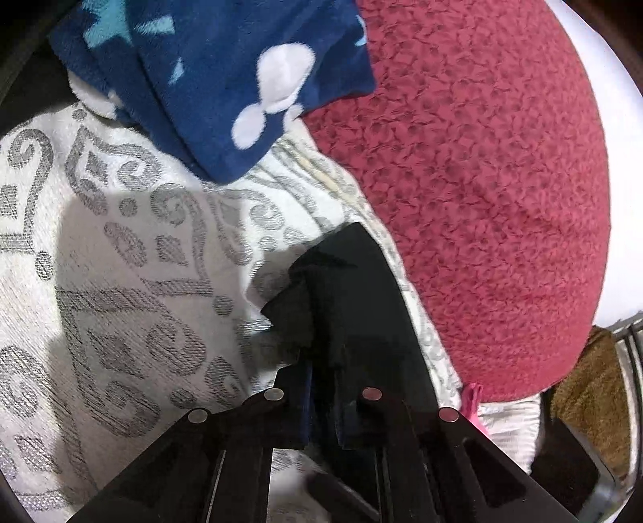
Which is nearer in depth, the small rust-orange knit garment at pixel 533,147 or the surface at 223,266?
Not found.

Please compare the surface at 243,321 and the surface at 532,230 and say which is nearer to the camera.
The surface at 243,321.

How far is the patterned bedcover at pixel 121,241 from where the picture was taken?
75 mm.

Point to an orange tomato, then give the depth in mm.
Not in frame.

